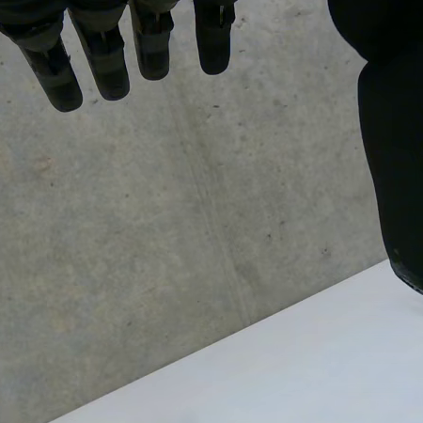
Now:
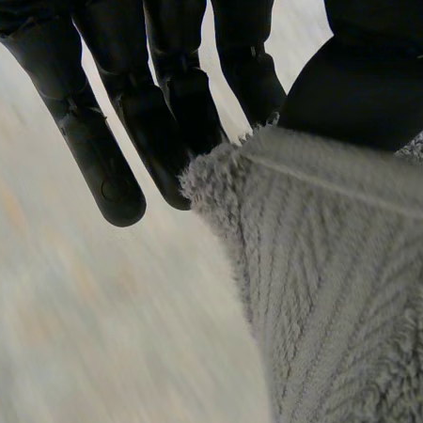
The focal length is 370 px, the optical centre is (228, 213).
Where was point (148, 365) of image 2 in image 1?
[53, 249]
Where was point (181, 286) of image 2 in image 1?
[96, 188]
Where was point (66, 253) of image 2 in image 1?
out of view
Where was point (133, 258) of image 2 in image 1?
[55, 153]
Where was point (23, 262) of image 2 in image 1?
out of view
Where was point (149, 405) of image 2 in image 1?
[49, 281]
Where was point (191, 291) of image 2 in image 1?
[104, 195]
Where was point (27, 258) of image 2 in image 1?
out of view
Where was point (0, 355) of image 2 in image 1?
out of view
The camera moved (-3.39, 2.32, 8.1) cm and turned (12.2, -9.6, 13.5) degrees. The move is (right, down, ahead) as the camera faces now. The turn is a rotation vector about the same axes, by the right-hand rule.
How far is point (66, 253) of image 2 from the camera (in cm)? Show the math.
In image 1: out of view, so can't triangulate
Depth by eye ~ 56.1 cm
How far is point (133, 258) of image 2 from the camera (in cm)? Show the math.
In image 1: (55, 153)
Lens distortion: small
Corrected for the turn = (55, 153) rotated by (-12.2, 9.6, -13.5) degrees = (126, 265)
Disparity in x = 126 - 133 = -7 px, too small to triangulate
Depth by eye ~ 57.3 cm
